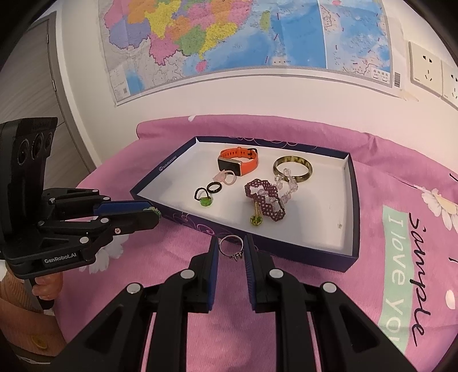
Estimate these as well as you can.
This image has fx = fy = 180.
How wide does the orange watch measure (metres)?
0.063
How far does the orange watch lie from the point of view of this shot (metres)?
0.264
